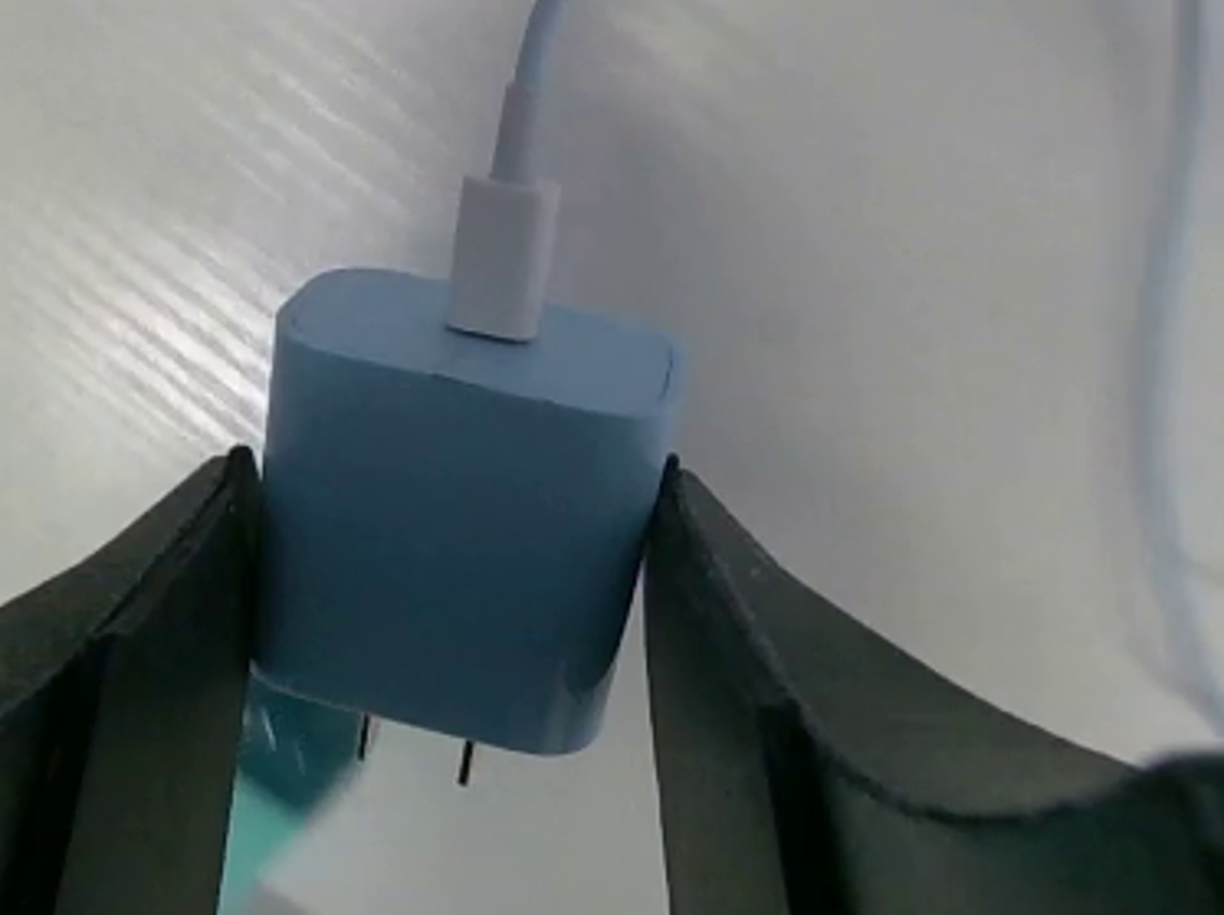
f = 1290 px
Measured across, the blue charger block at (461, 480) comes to 1.6 in.
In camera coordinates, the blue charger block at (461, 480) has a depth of 5.1 in.
